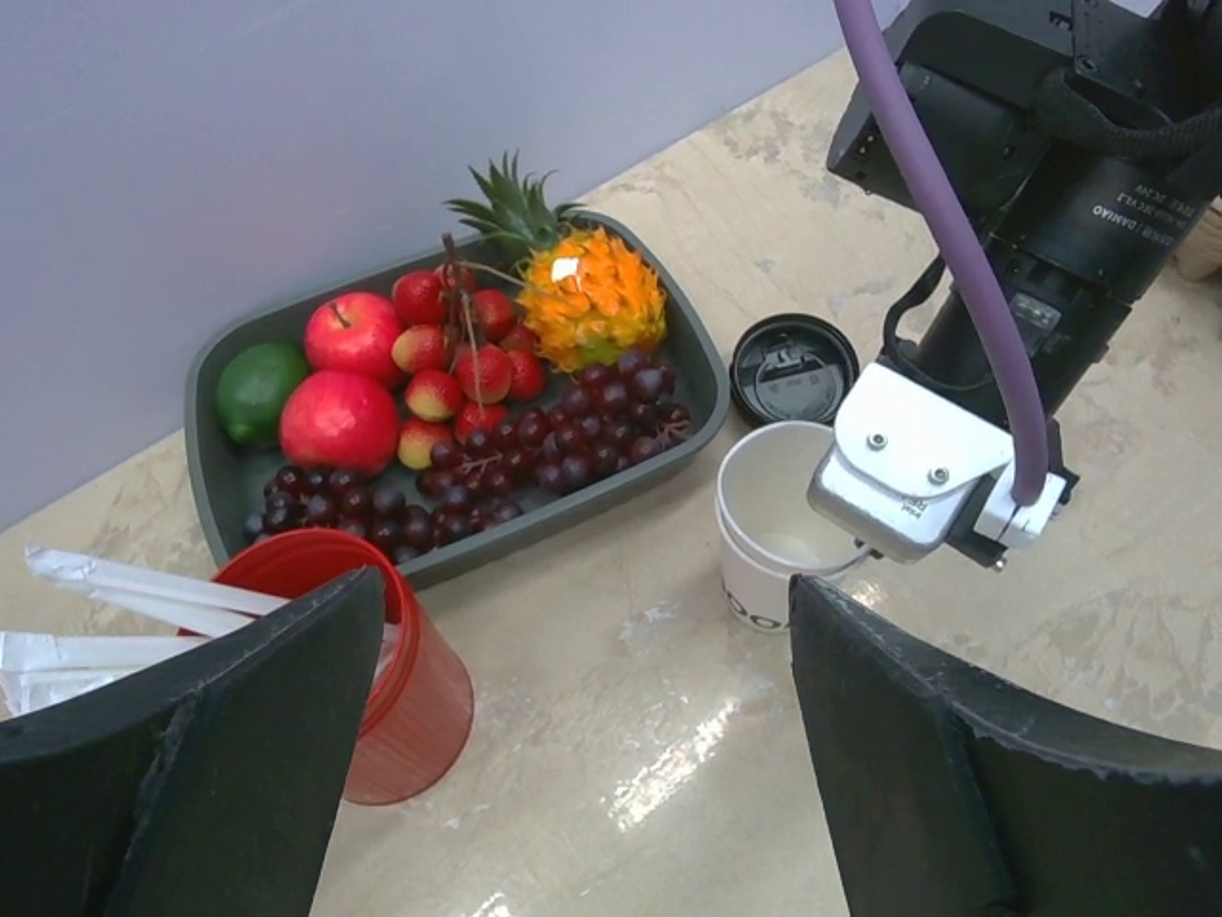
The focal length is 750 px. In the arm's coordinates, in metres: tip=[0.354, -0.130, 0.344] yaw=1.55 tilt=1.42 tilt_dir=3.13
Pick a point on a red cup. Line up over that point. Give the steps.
Red cup: at (422, 698)
Where the gripper would land: (644, 820)
Gap right in the picture ≈ -0.104 m
Gap up in the picture ≈ 0.043 m
Picture right, in the arm's axes = (cos(yaw), sin(yaw)) = (cos(1.55), sin(1.55)) = (0.021, 1.000)
Picture up, in the arm's axes = (-sin(yaw), cos(yaw)) = (-1.000, 0.021)
Move = gap right × picture right + gap up × picture up = -0.104 × (0.021, 1.000) + 0.043 × (-1.000, 0.021) = (-0.045, -0.103) m
New position = tip + move = (0.354, -0.130) + (-0.045, -0.103) = (0.309, -0.233) m
Length of the move = √((-0.045)² + (-0.103)²) = 0.112 m
Lined up already (within 0.02 m)? 0.112 ≥ 0.02, so no
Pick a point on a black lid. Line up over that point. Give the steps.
Black lid: at (795, 367)
Where the gripper would land: (644, 820)
Gap right in the picture ≈ 0.122 m
Gap up in the picture ≈ 0.305 m
Picture right, in the arm's axes = (cos(yaw), sin(yaw)) = (cos(1.55), sin(1.55)) = (0.021, 1.000)
Picture up, in the arm's axes = (-sin(yaw), cos(yaw)) = (-1.000, 0.021)
Move = gap right × picture right + gap up × picture up = 0.122 × (0.021, 1.000) + 0.305 × (-1.000, 0.021) = (-0.302, 0.128) m
New position = tip + move = (0.354, -0.130) + (-0.302, 0.128) = (0.052, -0.002) m
Length of the move = √((-0.302)² + 0.128²) = 0.328 m
Lined up already (within 0.02 m)? 0.328 ≥ 0.02, so no
